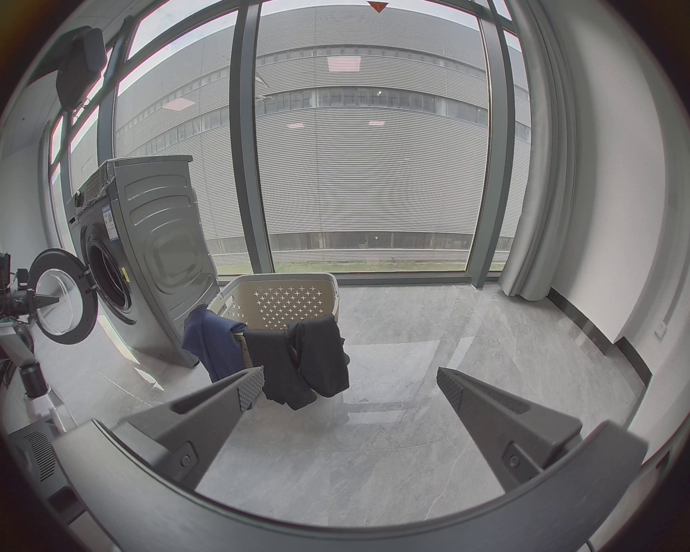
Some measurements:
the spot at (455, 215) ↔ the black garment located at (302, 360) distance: 48.4 inches
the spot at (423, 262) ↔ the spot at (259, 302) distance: 42.5 inches
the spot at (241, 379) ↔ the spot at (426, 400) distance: 27.2 inches
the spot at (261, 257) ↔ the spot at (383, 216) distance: 31.3 inches
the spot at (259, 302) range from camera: 26.8 inches
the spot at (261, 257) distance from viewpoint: 43.0 inches
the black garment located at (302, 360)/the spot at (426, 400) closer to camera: The black garment located at (302, 360)
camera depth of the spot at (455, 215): 43.1 inches
